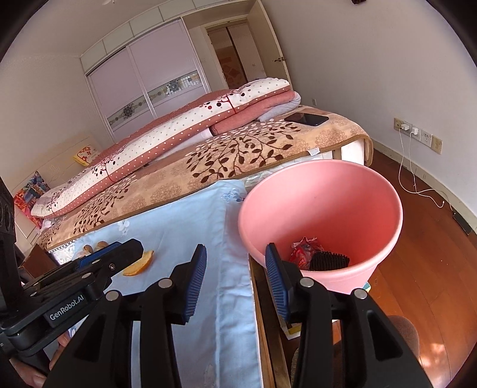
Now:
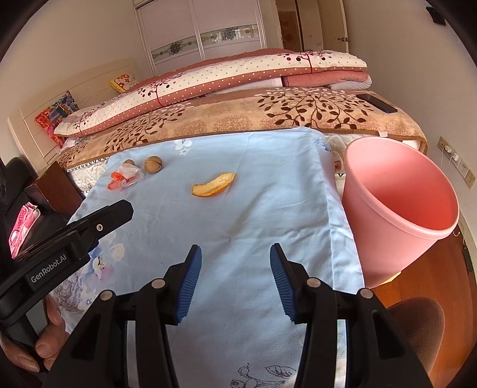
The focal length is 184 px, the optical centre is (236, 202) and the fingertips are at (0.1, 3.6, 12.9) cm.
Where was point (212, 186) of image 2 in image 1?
[138, 265]
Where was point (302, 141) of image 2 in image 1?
[213, 200]
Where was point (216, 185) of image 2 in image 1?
[141, 263]
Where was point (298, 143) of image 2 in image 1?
[209, 203]
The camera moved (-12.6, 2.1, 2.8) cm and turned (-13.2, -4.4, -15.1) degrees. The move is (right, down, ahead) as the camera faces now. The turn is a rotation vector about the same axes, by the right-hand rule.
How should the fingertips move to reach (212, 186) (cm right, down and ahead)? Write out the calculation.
In image 1: (138, 265)
Lens distortion: too large to triangulate
Depth by eye: about 26.1 cm
Right of the camera = (x - centre x) * depth / focal length = (212 - 236) * 26.1 / 184 = -3.4 cm
Down from the camera = (y - centre y) * depth / focal length = (186 - 202) * 26.1 / 184 = -2.3 cm
From the fingertips = (right, down, depth) - fingertips = (-3.4, -2.3, 26.1) - (0.1, 3.6, 12.9) = (-3.5, -5.9, 13.2) cm
Between the fingers? no
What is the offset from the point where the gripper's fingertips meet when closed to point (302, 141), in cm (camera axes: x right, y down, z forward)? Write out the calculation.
In image 1: (213, 200)
Lens distortion: too large to triangulate
Depth by eye: about 30.7 cm
Right of the camera: about 12.0 cm
Down from the camera: about -11.2 cm
From the fingertips = (right, down, depth) - fingertips = (12.0, -11.2, 30.7) - (0.1, 3.6, 12.9) = (11.9, -14.8, 17.8) cm
Between the fingers? no
